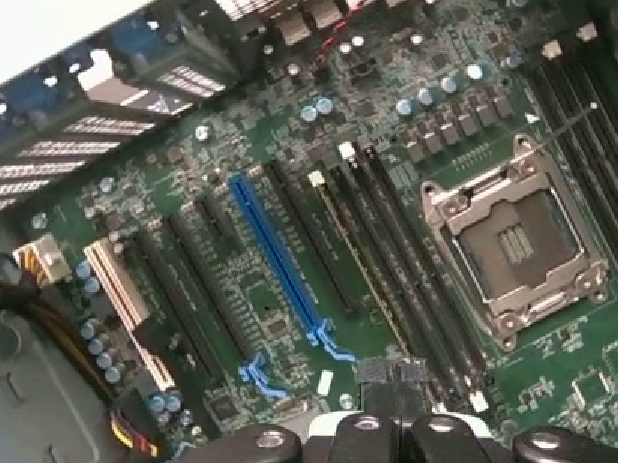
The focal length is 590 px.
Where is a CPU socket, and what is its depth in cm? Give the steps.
Pixel: (515, 238)
Edge pixels: (481, 173), (551, 313)
Span in the image = √((551 - 481)² + (313 - 173)²) = 157 px
Real span ≈ 8.5 cm
Depth = focal length · real span / span in the image = 590 · 8.5 / 157 = 31.9 cm
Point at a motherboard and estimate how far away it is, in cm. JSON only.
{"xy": [435, 186], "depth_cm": 31.8}
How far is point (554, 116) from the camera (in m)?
0.314
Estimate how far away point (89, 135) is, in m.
0.254
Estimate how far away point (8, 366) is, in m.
0.269
